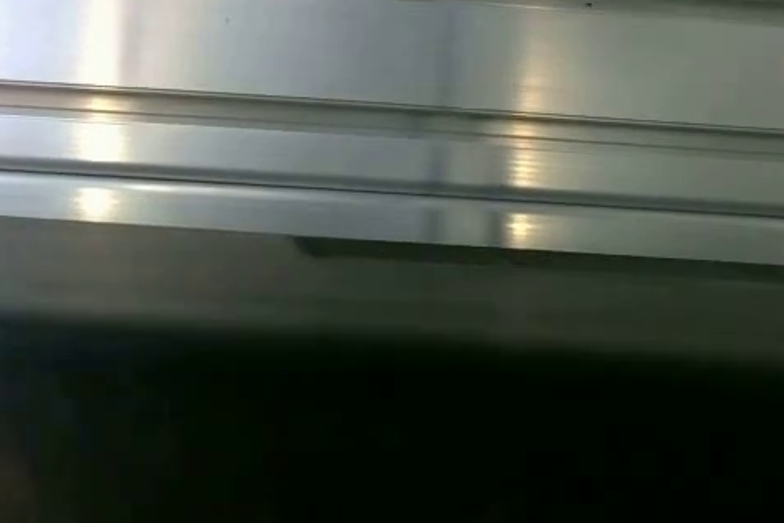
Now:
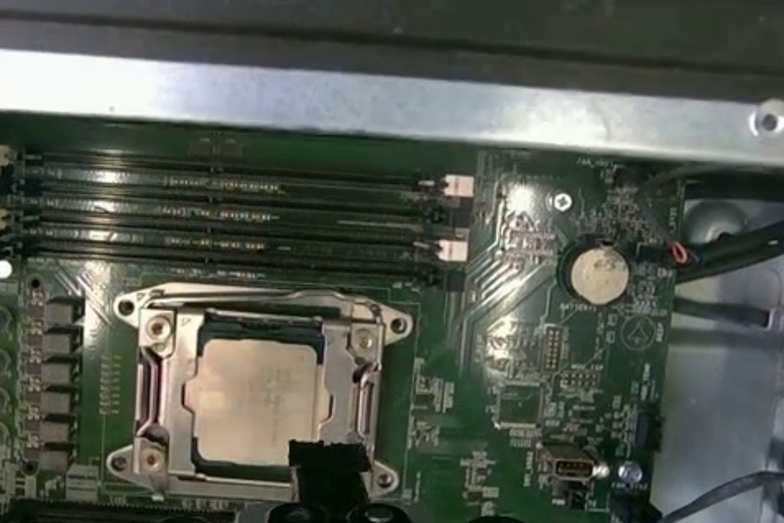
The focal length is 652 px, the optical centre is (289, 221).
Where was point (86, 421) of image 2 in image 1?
out of view
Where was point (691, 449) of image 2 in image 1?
out of view
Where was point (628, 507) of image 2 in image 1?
out of view
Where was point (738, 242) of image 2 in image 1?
out of view
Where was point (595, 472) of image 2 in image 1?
out of view
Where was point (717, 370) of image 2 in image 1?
out of view
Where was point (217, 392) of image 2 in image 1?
out of view
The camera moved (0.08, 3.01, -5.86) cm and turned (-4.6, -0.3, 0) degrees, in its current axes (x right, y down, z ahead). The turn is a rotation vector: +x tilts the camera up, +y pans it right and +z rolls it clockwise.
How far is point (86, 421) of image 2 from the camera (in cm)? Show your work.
Match in image 1: out of view, so can't triangulate
Depth: about 23.1 cm
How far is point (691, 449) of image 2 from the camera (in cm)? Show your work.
Match in image 1: out of view, so can't triangulate
Depth: about 24.9 cm
